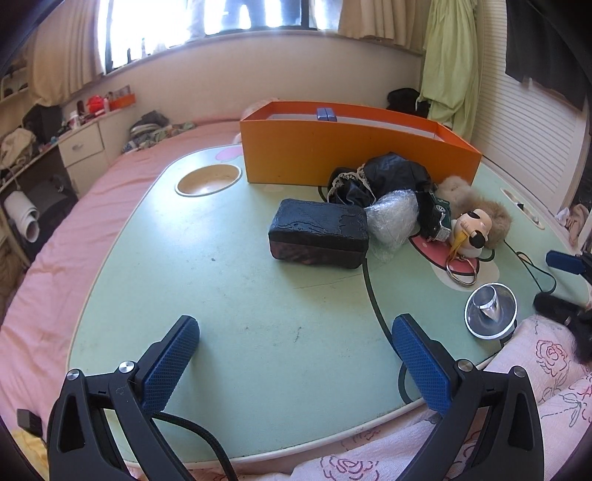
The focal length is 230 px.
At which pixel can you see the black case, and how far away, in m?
(318, 233), 0.124 m

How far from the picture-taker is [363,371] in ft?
0.32

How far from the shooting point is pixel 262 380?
9.6 centimetres

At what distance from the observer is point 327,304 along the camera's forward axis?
12.5 cm

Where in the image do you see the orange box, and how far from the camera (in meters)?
(333,148), 0.177 meters

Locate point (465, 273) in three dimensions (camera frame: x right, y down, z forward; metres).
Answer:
(0.124, 0.013, 0.130)

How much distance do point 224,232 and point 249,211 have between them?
0.03 metres

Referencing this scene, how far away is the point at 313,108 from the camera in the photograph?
0.782ft

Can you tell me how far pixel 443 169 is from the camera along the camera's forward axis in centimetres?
17.0

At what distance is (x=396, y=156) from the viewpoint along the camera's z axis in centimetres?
15.4

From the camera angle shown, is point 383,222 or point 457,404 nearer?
point 457,404

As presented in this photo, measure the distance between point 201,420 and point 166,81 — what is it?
58.01 inches

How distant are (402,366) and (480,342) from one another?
2.29 inches

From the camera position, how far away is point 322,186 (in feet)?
0.68

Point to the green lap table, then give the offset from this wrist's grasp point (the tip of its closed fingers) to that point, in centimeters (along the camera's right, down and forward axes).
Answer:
(222, 296), offset (-4.1, -1.0, 0.1)

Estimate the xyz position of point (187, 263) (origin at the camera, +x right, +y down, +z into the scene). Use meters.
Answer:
(-0.073, 0.006, 0.151)

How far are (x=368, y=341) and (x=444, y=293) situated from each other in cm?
6.3

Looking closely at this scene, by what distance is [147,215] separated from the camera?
20.4cm

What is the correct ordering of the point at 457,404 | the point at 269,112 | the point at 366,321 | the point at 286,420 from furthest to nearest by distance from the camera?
the point at 269,112, the point at 366,321, the point at 286,420, the point at 457,404

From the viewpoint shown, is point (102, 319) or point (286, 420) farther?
point (102, 319)

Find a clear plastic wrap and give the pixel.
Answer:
(394, 218)
